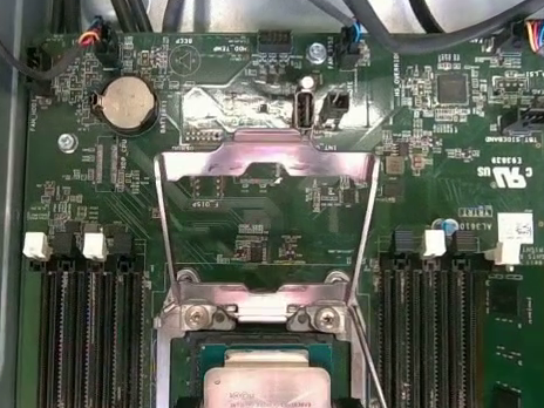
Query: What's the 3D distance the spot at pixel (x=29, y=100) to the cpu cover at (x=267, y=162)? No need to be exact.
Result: 10 cm.
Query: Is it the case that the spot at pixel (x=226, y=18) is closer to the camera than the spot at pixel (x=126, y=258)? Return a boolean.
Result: False
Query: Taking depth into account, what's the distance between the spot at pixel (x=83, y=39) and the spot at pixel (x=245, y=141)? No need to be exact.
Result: 7 cm.
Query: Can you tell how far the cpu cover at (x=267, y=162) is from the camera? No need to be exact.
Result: 17 cm.
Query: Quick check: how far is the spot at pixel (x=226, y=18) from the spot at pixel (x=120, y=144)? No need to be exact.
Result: 7 cm.
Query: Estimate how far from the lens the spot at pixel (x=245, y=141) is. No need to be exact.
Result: 17 cm.
